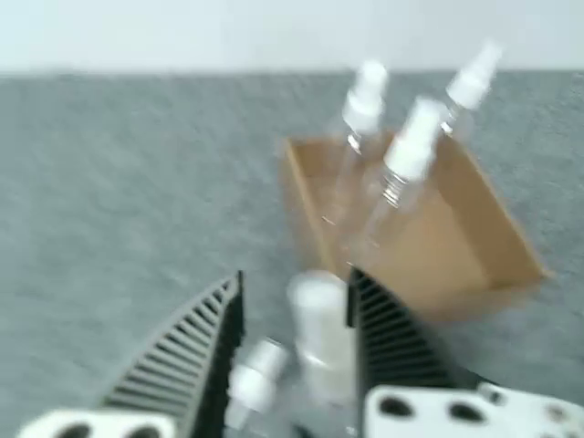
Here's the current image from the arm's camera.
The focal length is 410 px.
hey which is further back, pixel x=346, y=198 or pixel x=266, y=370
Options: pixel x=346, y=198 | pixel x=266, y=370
pixel x=346, y=198
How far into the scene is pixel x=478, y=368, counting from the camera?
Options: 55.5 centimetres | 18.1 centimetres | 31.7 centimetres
31.7 centimetres
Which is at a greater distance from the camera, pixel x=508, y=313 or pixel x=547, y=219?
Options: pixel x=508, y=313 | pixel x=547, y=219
pixel x=547, y=219
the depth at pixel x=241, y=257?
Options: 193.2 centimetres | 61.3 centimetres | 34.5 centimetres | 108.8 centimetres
34.5 centimetres
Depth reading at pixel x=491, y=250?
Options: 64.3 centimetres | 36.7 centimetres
36.7 centimetres
